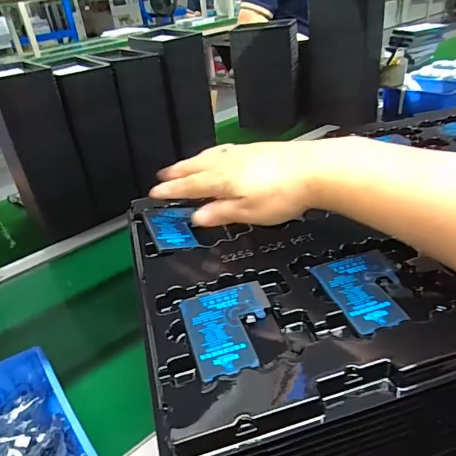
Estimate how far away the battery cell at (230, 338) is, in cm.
27.7
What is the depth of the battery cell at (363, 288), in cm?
29.2
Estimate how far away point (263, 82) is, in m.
1.098
